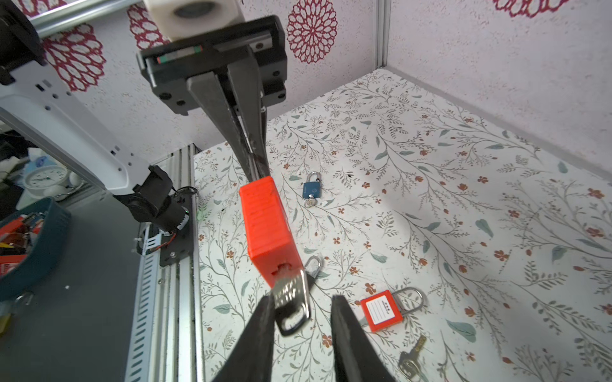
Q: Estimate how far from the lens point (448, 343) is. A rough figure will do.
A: 28 cm.
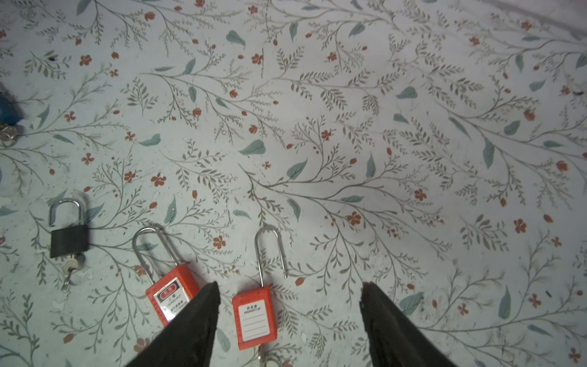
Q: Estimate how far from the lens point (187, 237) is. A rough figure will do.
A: 24 cm.
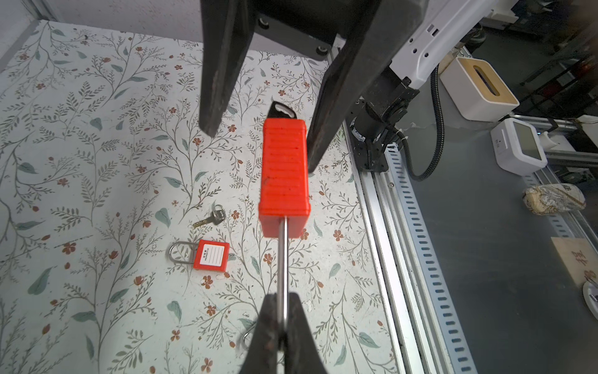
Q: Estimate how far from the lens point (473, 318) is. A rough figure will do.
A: 35 cm.
